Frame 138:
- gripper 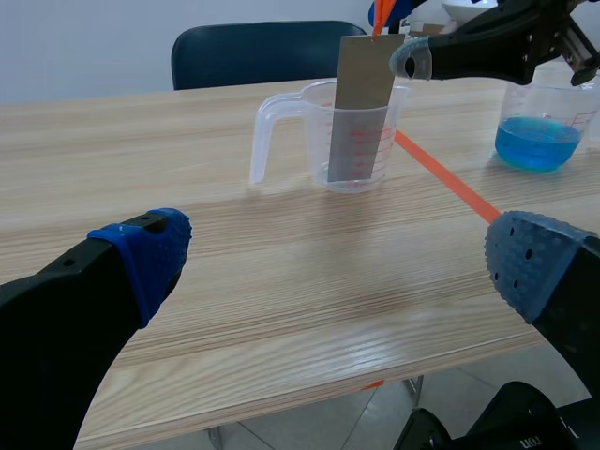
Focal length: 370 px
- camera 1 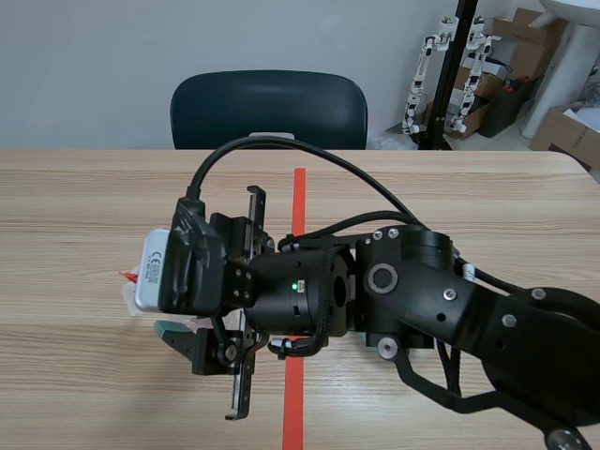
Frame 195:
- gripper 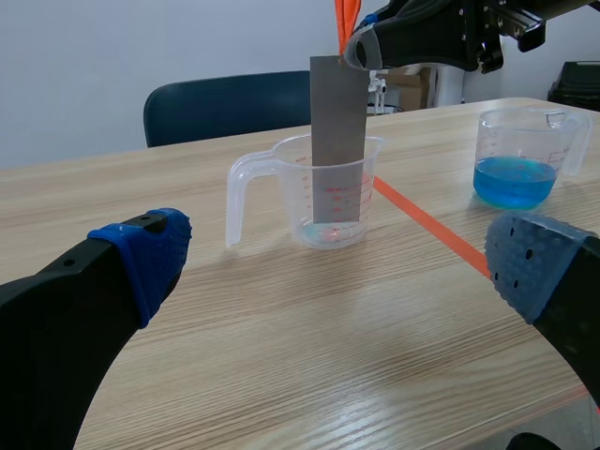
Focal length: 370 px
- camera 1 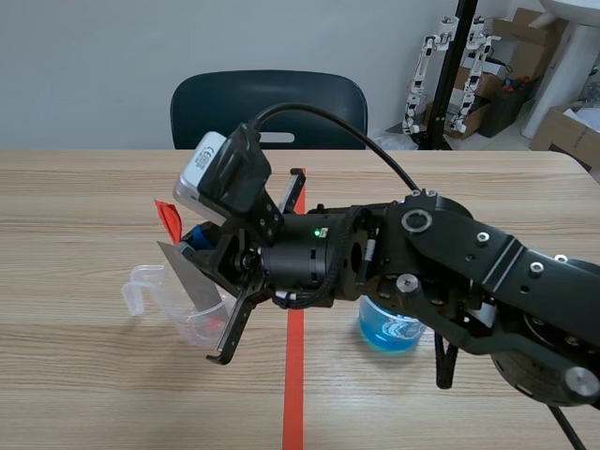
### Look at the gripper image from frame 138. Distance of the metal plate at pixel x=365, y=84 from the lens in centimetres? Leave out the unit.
27.9

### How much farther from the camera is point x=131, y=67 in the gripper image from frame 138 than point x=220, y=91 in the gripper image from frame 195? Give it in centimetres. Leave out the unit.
45.2

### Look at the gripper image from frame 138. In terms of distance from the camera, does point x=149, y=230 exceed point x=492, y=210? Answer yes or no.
no

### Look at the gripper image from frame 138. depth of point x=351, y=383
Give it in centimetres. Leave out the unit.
20.1

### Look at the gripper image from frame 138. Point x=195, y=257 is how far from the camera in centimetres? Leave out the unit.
28.3

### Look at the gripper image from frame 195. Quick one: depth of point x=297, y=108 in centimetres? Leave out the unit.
83.6

